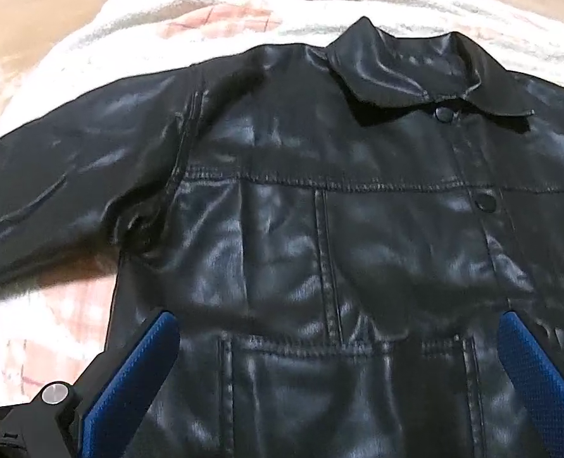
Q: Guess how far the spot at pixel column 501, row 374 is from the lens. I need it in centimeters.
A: about 17.8 centimeters
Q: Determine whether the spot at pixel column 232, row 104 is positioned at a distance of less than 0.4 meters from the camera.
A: yes
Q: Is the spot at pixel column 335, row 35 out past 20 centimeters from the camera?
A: yes
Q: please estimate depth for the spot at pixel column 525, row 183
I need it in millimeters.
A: about 266 millimeters
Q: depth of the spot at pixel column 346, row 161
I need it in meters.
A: about 0.274 meters
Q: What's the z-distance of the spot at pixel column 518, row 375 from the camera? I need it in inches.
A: about 3.5 inches
